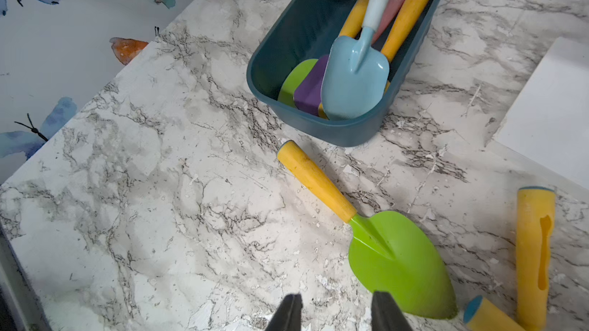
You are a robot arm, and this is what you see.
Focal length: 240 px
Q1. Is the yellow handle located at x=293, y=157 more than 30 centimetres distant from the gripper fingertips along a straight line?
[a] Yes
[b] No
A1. [b] No

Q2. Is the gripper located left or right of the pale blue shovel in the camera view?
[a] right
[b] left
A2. [b] left

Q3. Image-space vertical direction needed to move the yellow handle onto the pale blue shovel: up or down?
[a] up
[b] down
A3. [a] up

